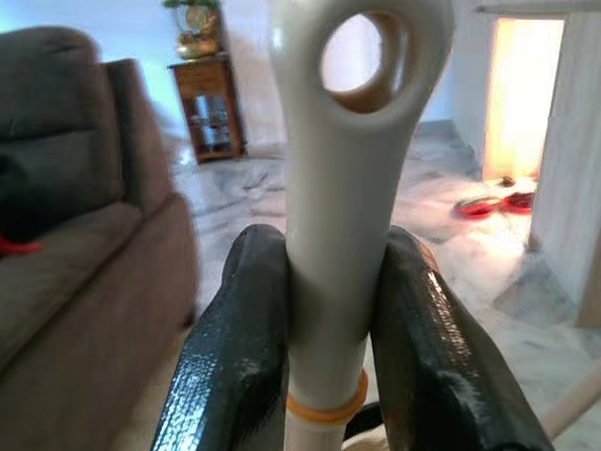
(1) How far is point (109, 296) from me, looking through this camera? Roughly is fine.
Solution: 82 cm
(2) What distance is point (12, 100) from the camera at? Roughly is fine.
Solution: 82 cm
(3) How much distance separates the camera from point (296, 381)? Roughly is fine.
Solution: 10 cm
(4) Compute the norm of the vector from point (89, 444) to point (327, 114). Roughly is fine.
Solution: 97 cm
